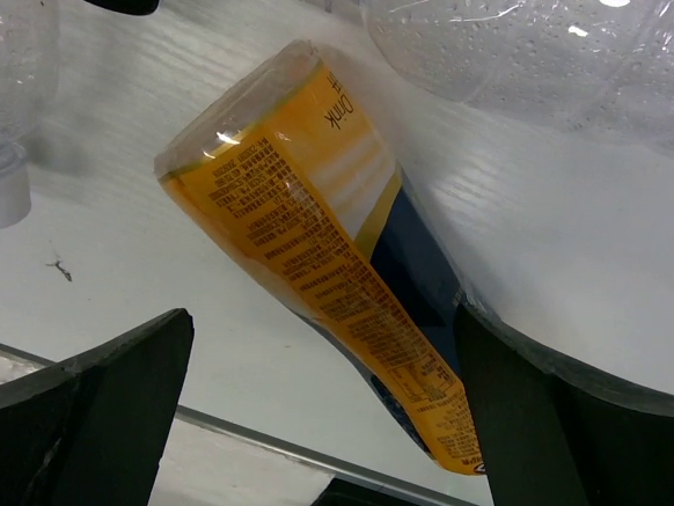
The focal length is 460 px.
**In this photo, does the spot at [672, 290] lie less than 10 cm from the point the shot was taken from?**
nope

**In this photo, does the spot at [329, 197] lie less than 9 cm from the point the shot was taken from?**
nope

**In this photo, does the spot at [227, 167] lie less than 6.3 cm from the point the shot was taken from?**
nope

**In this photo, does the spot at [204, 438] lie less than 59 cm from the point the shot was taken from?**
yep

